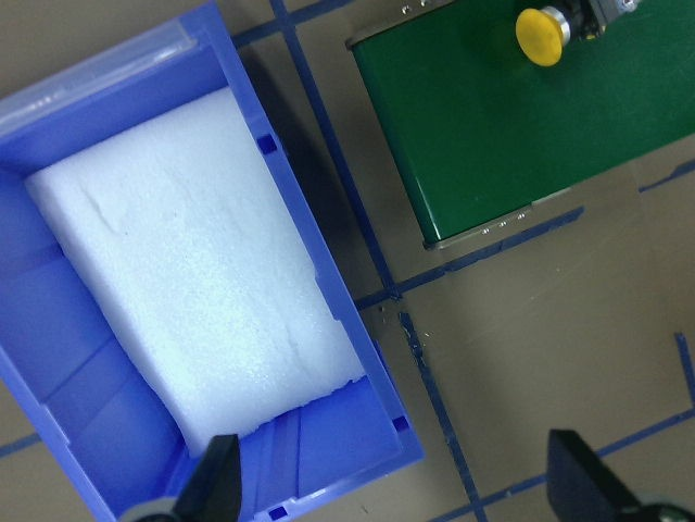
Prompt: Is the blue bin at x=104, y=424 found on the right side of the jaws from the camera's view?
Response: No

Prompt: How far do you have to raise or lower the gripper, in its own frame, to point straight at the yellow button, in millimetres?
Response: Up by 191 mm

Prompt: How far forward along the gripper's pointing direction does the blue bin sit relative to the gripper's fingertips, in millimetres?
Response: 178 mm

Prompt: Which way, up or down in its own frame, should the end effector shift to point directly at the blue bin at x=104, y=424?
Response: Down

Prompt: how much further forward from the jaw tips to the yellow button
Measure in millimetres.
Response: 191 mm

